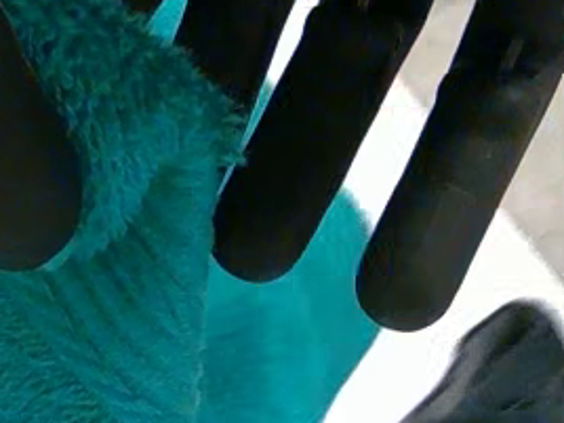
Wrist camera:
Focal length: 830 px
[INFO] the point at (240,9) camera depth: 5.8in
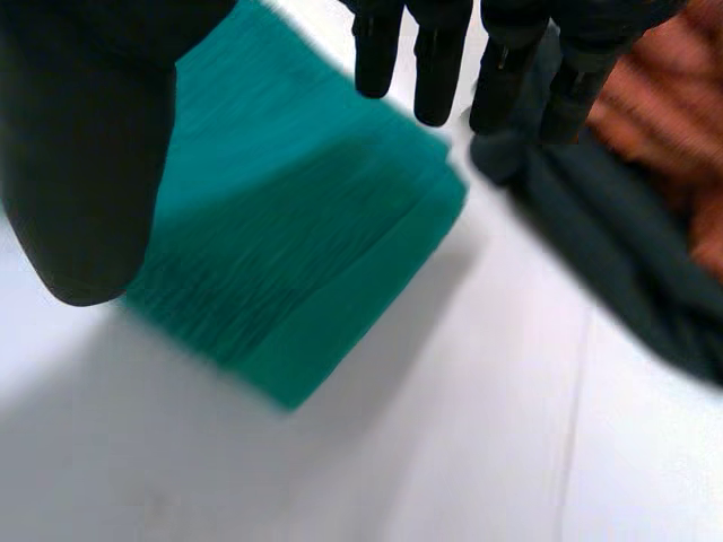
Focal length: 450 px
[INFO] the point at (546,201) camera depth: 9.5in
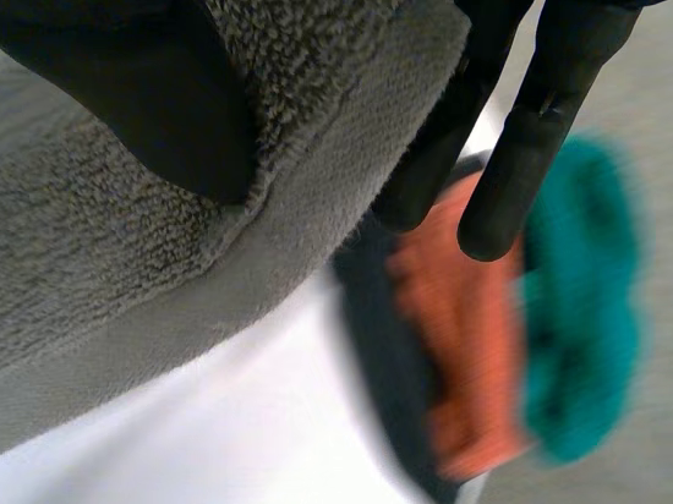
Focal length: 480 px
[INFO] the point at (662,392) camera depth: 26.2in
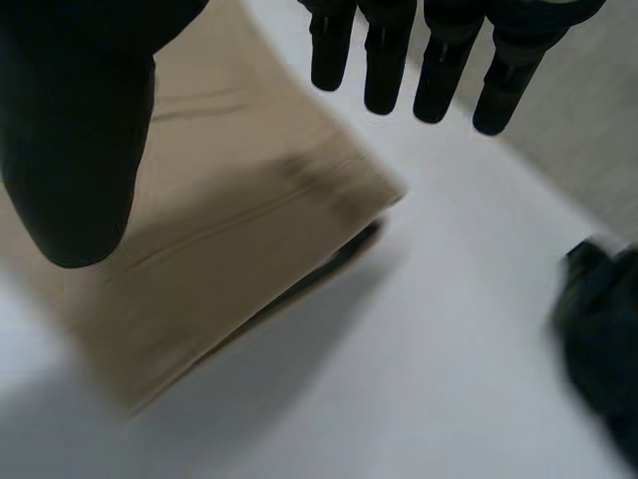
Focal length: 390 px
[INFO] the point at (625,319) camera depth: 9.5in
